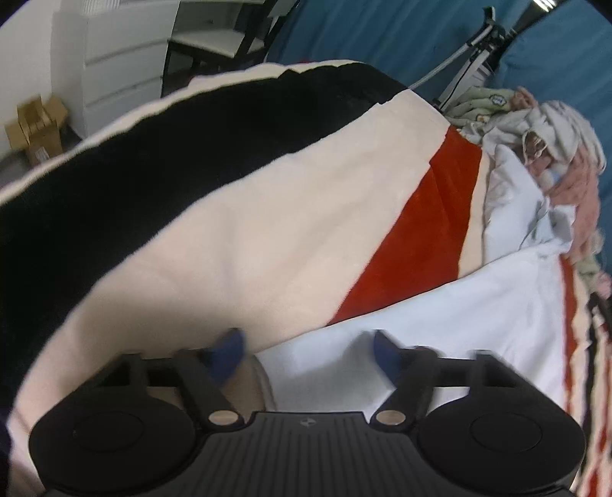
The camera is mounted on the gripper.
Query: Tell me the distance from the camera to the spot at pixel (80, 162). Report lengths in centimeters. Answer in a sentence.
Result: In camera coordinates, the spot at pixel (80, 162) has a depth of 13.9 cm.
Query: Tell me the distance from the camera to the spot at pixel (106, 254). Report lengths in centimeters. Answer in a sentence.
Result: In camera coordinates, the spot at pixel (106, 254) has a depth of 13.0 cm.
Query: Tell me the distance from the camera to the spot at pixel (89, 209). Report lengths in centimeters. Answer in a sentence.
Result: In camera coordinates, the spot at pixel (89, 209) has a depth of 13.2 cm.
